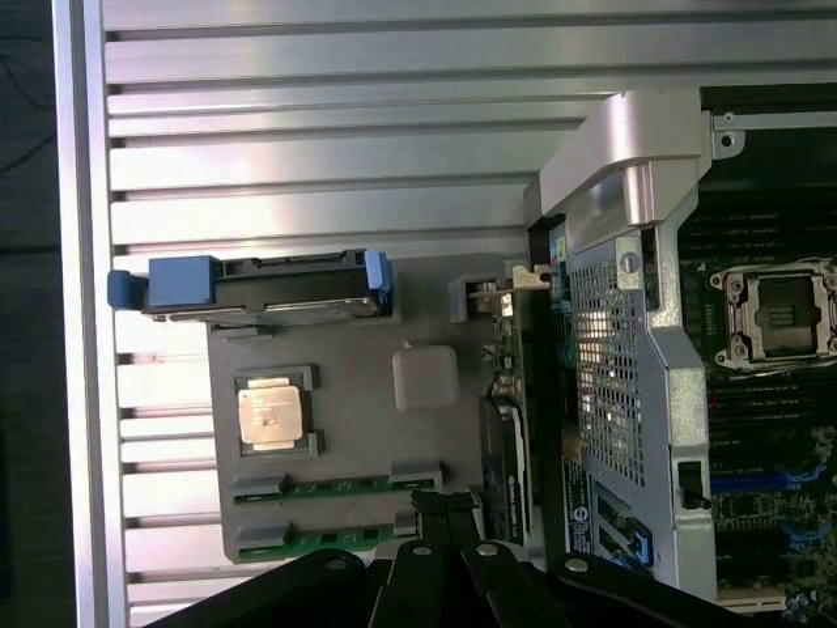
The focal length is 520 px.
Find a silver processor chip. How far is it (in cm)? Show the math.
Position in the image: (268, 402)
Edge pixels: (267, 378), (273, 448)
Span in pixels = sqrt((273 - 267)**2 + (448 - 378)**2) = 70 px
Real span ~ 4.9 cm
Depth = focal length * real span / span in pixels = 520 * 4.9 / 70 = 36.4 cm
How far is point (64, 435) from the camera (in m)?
1.187
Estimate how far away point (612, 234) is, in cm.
25.5
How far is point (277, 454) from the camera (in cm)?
35.9
